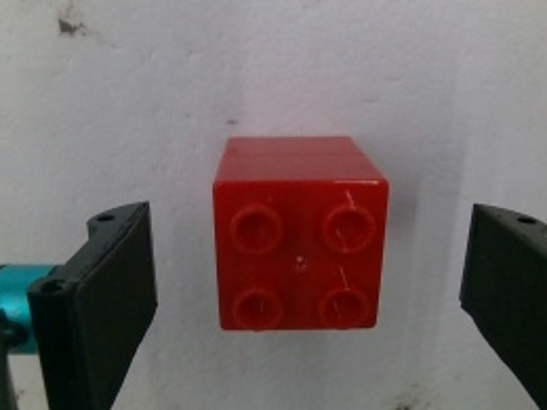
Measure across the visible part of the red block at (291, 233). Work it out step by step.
Physical size ≈ 3.0 cm
Edges: (215, 233), (383, 233)
Size in pixels = 383 − 215 = 168 px
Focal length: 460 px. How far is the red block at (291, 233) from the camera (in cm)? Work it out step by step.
Distance from the camera = focal length × physical size / size in pixels = 460 × 3.0 / 168 = 8.2 cm
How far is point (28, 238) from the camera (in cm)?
12.5
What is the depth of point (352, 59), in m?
0.110
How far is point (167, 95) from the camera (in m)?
0.112
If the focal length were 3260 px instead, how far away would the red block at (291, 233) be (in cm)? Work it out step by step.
Distance from the camera = focal length × physical size / size in pixels = 3260 × 3.0 / 168 = 58.2 cm
